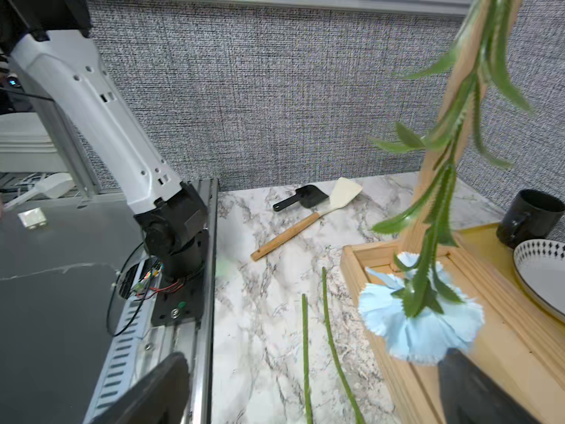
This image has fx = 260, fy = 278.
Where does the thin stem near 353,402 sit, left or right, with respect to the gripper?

Right, as far as I can tell.

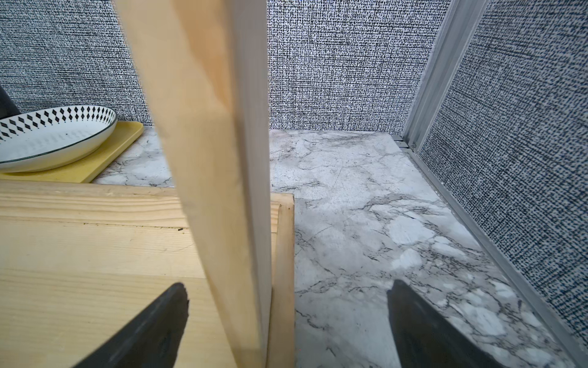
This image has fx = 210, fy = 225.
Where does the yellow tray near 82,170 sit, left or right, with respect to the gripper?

Left, as far as I can tell.

